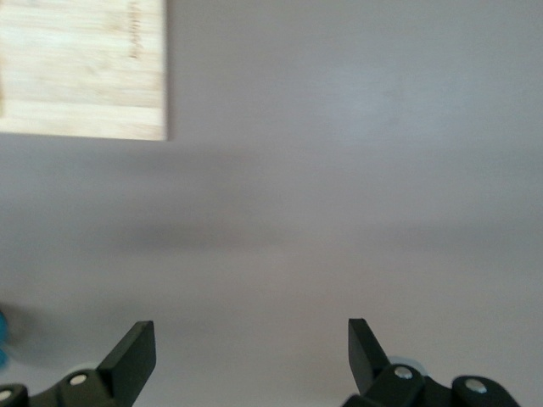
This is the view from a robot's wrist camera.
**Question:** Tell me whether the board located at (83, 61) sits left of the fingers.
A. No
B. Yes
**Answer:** B. Yes

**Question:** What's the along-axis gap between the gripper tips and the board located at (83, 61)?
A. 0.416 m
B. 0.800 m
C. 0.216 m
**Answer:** C. 0.216 m

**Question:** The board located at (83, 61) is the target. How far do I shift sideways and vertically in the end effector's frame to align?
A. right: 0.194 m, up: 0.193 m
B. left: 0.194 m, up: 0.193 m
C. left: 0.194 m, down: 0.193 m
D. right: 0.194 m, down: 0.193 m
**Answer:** B. left: 0.194 m, up: 0.193 m

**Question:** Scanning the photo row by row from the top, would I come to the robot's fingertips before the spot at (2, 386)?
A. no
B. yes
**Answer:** B. yes

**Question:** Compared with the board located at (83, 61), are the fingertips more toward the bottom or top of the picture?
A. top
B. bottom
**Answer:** B. bottom

